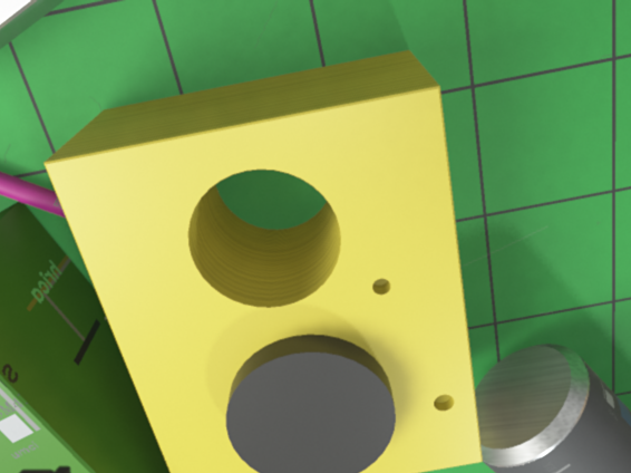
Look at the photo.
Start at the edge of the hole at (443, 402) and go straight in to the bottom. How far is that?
0.4 cm
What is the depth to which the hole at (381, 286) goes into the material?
0.6 cm
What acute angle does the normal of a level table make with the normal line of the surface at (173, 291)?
0°
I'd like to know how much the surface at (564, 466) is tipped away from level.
1°
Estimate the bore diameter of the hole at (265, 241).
4.1 cm
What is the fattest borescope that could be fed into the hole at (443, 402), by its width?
0.7 cm
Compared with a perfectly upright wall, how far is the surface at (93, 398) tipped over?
0°
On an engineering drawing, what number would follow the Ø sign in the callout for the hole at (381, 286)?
0.5 cm
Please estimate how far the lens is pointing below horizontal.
66°
